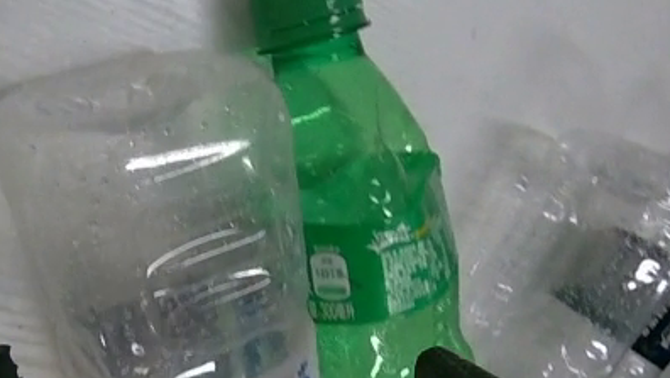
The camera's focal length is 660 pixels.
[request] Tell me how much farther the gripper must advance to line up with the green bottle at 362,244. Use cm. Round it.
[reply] 4 centimeters
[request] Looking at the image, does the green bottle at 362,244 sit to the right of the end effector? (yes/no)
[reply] yes
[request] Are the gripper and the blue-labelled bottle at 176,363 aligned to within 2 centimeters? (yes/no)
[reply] yes
